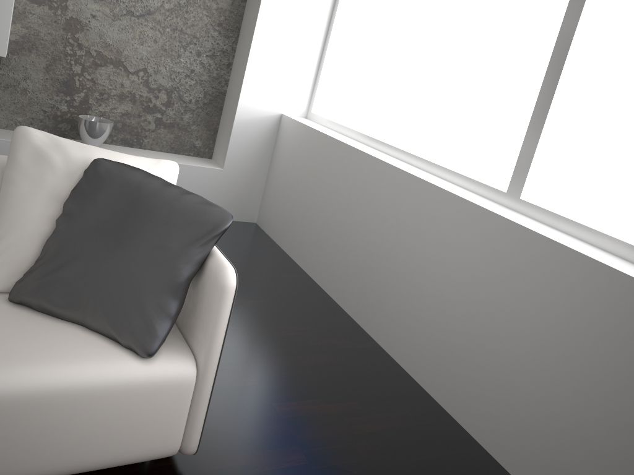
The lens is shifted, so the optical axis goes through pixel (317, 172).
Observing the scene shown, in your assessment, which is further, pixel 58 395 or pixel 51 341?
pixel 51 341

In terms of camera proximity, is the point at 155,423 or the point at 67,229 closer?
the point at 155,423

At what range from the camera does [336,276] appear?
10.4 feet

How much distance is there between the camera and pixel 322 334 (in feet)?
8.88

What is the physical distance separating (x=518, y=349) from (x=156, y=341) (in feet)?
4.39

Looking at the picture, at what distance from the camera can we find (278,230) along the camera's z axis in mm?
3865

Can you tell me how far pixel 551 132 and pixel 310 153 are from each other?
64.7 inches

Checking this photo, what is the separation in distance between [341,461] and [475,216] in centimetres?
109

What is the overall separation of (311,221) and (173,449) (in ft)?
6.62

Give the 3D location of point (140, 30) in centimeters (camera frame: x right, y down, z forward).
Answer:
(-120, -96, 371)

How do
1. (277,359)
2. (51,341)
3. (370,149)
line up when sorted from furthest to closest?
(370,149), (277,359), (51,341)

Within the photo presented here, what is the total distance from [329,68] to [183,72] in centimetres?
107

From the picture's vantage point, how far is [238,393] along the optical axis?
81.6 inches

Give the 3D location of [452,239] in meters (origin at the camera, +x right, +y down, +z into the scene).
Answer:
(0.60, 0.30, 2.41)

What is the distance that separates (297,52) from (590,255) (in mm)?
2630

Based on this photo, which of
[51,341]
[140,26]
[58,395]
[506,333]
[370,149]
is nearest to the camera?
[58,395]

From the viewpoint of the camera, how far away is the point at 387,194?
2849mm

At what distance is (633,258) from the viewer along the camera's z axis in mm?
1934

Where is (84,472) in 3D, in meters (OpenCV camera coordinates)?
(-0.62, 0.80, 1.46)

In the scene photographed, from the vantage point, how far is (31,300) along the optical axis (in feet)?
5.17

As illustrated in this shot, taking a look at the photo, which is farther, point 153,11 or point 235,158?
point 235,158

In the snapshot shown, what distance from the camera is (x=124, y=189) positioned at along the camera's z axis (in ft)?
5.53

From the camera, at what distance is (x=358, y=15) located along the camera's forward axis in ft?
13.5
